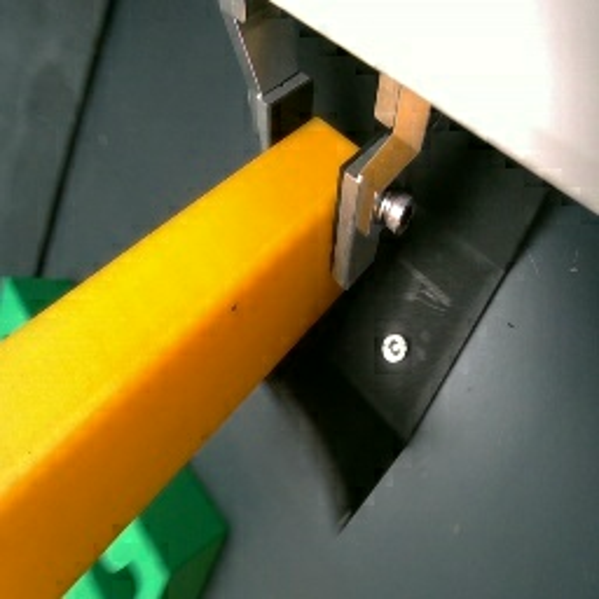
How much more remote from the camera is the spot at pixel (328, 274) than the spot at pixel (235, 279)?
3.8 cm

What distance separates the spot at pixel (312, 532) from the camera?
20.2 cm

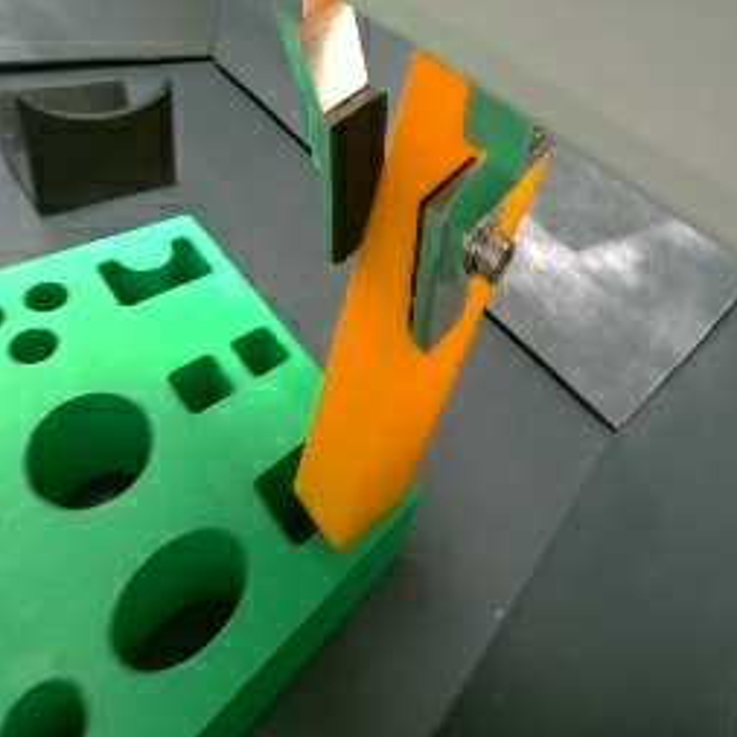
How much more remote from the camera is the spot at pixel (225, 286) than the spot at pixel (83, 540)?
11.2 cm

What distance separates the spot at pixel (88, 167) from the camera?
37.9 cm

